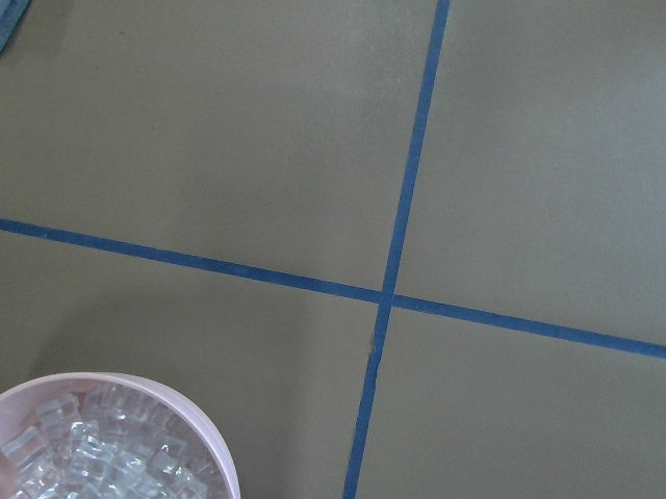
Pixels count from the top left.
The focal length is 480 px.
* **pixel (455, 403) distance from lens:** 0.385 m
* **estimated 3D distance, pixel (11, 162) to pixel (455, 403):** 0.421 m
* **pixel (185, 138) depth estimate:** 0.403 m
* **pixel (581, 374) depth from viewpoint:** 0.383 m
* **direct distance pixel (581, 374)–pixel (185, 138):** 0.375 m
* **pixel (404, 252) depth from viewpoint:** 0.392 m
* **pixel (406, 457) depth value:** 0.384 m
